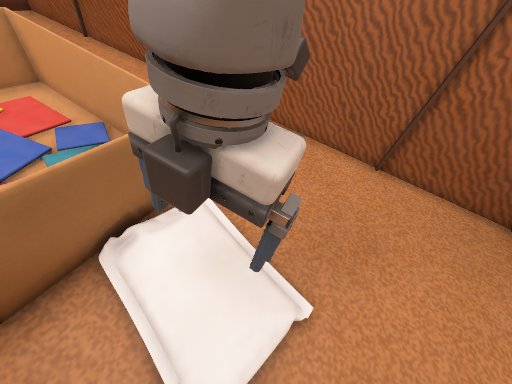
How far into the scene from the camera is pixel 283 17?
0.269 feet

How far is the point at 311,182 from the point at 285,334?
376mm

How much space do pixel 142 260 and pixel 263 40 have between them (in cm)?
33.7

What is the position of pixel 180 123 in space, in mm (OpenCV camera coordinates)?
(-37, -33, 105)

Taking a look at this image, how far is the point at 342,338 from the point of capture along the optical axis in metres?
0.344

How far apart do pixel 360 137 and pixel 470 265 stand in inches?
16.34

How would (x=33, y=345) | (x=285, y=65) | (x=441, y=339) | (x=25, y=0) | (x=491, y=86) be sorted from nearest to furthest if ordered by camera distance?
(x=285, y=65)
(x=33, y=345)
(x=441, y=339)
(x=491, y=86)
(x=25, y=0)

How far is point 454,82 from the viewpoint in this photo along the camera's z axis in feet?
1.638

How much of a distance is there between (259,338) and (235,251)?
0.129m

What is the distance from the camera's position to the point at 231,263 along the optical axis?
34.6 cm

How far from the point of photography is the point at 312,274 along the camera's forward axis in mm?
407

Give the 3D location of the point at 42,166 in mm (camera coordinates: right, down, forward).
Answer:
(-435, -52, 441)

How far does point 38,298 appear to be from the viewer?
301 mm

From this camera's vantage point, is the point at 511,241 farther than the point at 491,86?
Yes

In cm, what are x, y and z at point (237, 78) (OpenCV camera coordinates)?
(-0.8, -4.8, 9.3)

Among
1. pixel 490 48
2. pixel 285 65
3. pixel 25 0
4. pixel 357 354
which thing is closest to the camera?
pixel 285 65

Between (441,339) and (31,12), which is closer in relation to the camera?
(441,339)

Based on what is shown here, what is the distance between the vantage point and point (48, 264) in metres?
0.289

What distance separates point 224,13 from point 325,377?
0.411 m

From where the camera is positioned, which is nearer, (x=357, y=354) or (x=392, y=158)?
(x=357, y=354)

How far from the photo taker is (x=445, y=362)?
35.0cm

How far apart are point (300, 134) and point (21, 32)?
0.791 m

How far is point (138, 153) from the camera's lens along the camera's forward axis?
0.157 metres
